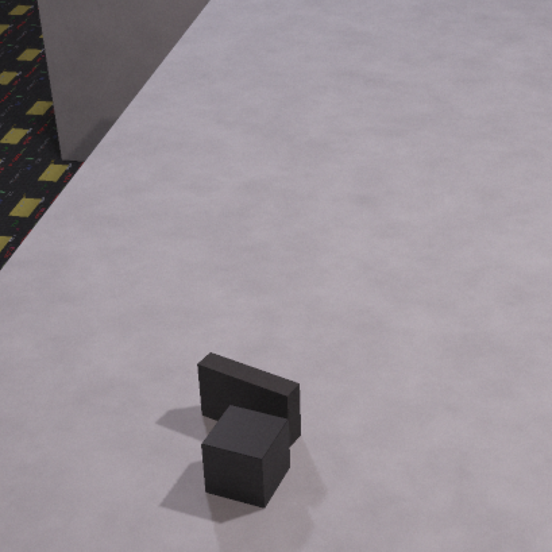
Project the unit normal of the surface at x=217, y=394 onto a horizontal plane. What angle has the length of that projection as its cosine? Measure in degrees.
0°
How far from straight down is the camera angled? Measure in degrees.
57°
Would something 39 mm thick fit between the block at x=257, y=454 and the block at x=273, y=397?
no
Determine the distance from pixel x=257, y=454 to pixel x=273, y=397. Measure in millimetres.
80 mm
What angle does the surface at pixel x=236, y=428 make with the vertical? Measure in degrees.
90°
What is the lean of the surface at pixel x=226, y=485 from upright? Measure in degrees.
0°
